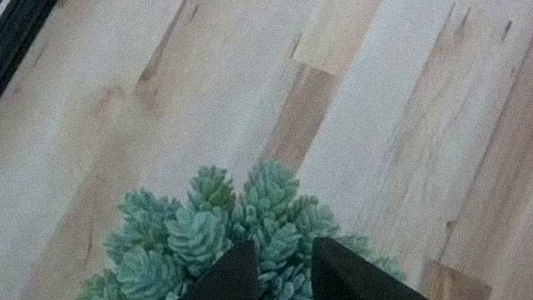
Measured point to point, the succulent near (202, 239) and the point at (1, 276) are 22 cm apart.
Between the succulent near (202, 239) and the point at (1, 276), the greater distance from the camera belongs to the point at (1, 276).
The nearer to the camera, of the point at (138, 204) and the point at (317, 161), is the point at (138, 204).
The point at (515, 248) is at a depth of 29 cm.
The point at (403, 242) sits 30 cm from the camera.
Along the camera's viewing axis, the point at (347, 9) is 34 cm out.
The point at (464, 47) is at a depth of 33 cm.
